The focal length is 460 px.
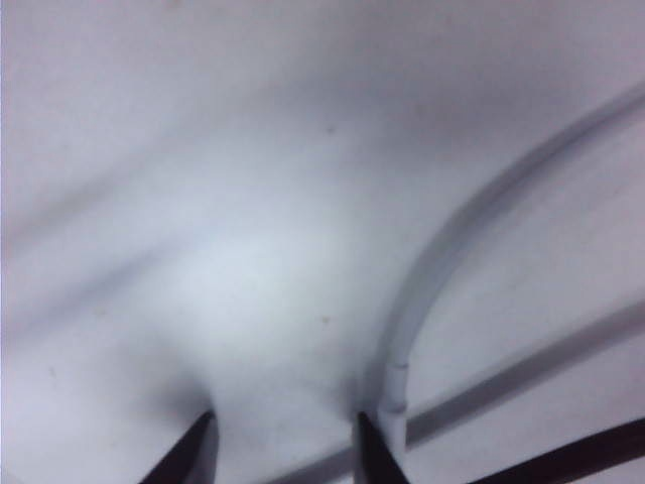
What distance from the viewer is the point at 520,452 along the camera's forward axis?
0.12 m

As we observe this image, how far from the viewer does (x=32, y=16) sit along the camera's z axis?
7.2cm

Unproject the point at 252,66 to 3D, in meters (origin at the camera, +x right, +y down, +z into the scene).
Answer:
(-0.013, -0.030, 0.079)

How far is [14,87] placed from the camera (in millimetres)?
75

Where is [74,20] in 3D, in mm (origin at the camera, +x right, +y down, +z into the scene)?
(-40, -35, 73)

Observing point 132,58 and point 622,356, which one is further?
point 622,356

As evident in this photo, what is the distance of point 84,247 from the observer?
0.280 ft

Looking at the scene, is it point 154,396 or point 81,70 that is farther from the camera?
point 154,396

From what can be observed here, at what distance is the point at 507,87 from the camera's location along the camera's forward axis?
86mm

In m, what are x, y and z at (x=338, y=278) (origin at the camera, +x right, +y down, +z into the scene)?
(0.002, 0.008, 0.095)

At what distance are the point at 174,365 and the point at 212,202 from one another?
37 millimetres

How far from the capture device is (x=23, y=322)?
0.09m

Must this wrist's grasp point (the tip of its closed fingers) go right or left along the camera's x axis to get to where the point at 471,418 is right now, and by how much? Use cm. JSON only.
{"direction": "right", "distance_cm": 4.4}

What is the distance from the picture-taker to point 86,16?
0.239ft

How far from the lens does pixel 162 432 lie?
10.2 centimetres

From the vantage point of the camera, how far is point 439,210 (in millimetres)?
93

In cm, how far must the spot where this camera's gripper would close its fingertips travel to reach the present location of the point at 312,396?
1.0

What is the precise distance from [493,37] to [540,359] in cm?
7.3

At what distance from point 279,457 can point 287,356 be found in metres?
0.03

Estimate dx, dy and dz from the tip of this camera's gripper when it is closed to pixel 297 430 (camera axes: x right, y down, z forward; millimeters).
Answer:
(2, 7, 11)

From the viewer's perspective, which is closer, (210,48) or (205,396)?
(210,48)

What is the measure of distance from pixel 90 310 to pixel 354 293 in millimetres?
52

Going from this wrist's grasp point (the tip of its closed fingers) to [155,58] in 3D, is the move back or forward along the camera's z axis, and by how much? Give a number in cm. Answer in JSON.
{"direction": "back", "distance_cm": 2.0}

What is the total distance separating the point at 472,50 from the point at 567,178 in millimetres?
34
